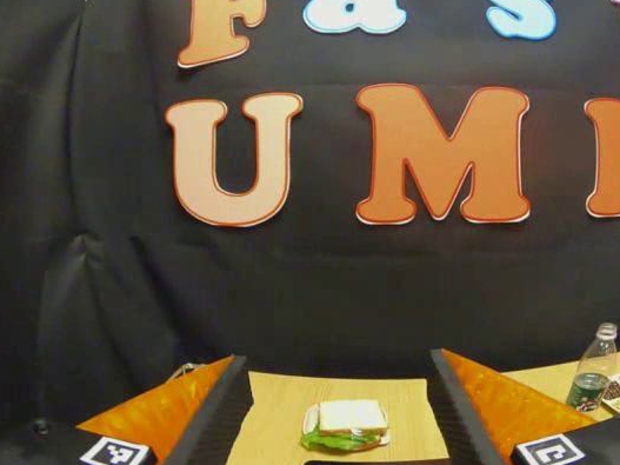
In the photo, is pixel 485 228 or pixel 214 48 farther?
pixel 214 48

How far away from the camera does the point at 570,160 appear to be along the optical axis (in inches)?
25.49

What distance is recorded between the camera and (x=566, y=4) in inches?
23.38

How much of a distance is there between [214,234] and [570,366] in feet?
2.72

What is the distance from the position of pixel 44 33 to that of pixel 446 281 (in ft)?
3.79

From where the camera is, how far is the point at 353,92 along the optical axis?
2.382 feet

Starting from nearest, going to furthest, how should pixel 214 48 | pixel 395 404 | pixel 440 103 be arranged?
pixel 395 404
pixel 440 103
pixel 214 48

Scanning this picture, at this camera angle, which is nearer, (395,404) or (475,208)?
(395,404)

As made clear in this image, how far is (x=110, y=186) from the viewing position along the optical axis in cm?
85.6

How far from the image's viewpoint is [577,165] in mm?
645

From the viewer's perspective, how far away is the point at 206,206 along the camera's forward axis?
2.657 ft

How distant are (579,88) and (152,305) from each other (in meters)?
1.18

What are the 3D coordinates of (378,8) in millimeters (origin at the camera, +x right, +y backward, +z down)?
(151, -705, -574)

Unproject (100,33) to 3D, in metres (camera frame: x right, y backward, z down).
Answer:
(-0.612, -0.806, -0.614)

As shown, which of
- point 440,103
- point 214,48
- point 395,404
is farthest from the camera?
point 214,48

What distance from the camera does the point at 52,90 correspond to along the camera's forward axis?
0.71 metres

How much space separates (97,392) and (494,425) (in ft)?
3.27

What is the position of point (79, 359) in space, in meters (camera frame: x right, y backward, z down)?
(-0.556, -0.742, 0.365)

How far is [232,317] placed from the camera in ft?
2.75

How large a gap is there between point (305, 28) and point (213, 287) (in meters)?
0.71

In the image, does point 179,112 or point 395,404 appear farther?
point 179,112

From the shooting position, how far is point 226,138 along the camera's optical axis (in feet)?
2.60

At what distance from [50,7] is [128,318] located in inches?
36.93
